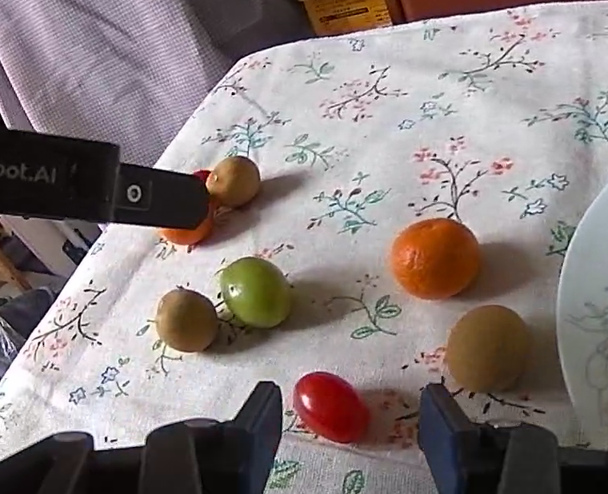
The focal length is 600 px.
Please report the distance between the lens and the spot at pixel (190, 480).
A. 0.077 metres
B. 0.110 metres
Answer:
A
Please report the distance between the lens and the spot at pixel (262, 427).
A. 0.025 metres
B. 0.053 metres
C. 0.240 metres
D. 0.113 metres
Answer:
D
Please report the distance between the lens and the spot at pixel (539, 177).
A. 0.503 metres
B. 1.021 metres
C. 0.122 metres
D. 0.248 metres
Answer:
D
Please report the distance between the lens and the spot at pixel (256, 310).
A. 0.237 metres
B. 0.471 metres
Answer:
A
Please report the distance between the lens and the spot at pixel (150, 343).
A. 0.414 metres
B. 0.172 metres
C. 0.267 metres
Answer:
C
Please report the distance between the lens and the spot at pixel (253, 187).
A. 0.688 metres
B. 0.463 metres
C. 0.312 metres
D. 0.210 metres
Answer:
C
